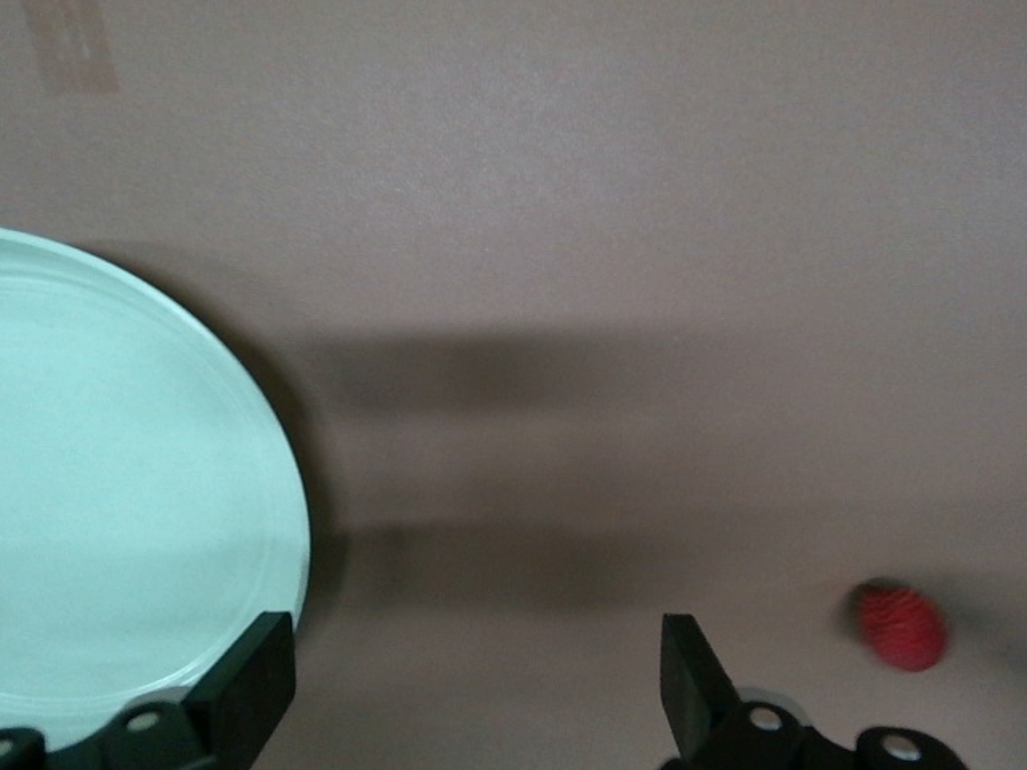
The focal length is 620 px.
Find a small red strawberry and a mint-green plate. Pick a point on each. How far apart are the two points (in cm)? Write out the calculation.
Small red strawberry: pixel (904, 629), depth: about 24.1 cm
Mint-green plate: pixel (154, 530), depth: about 22.4 cm
Gap across the image: about 28.6 cm
Depth gap = 24.1 - 22.4 = 1.7 cm
Straight-line distance = sqrt(gap across the image^2 + depth gap^2) = sqrt(28.6^2 + 1.7^2) = 28.7 cm
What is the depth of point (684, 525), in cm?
24.2
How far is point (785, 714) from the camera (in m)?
0.104
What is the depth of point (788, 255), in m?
0.224
